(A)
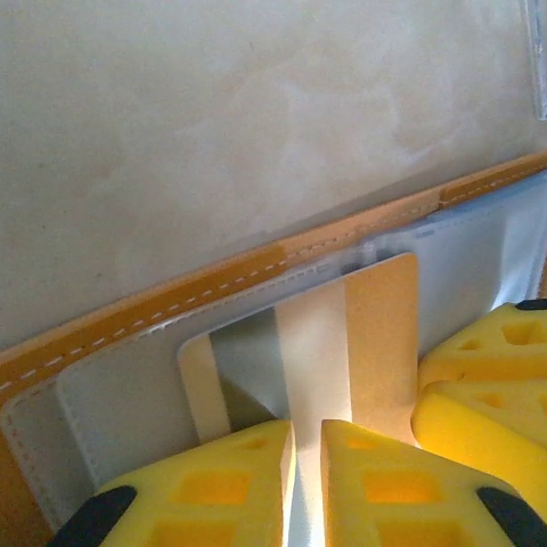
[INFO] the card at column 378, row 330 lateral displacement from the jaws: Right by 16 millimeters.
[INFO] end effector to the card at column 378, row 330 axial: 13 millimeters.
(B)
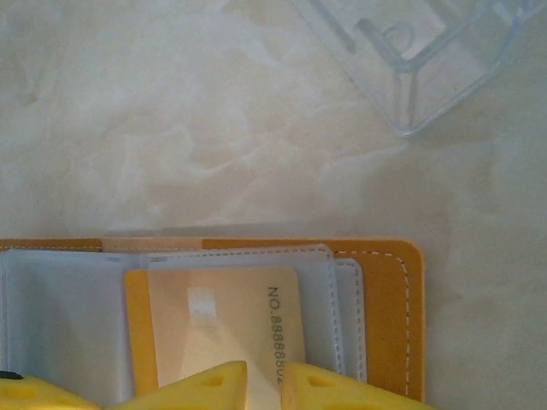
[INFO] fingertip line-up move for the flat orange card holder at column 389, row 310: Right by 26 millimeters, up by 22 millimeters.
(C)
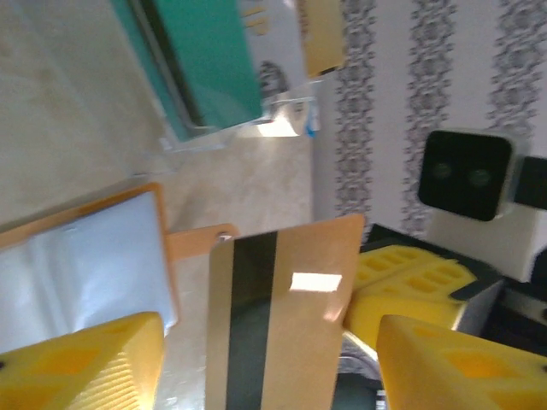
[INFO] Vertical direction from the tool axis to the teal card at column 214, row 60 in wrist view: Up.
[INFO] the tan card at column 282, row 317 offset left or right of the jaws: Right by 3 millimeters.
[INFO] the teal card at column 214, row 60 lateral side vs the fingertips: Left.
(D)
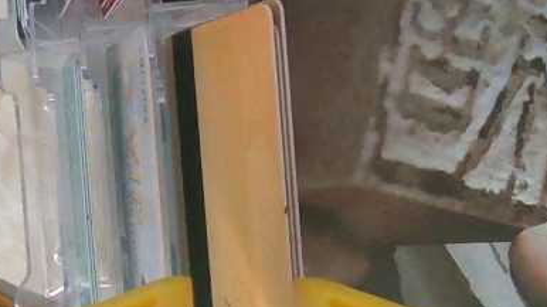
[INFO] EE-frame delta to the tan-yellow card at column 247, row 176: Right by 1 millimeter, up by 10 millimeters, forward by 24 millimeters.
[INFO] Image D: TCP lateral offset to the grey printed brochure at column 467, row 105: Right by 69 millimeters.
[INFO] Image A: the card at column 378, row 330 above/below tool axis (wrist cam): Up by 19 millimeters.
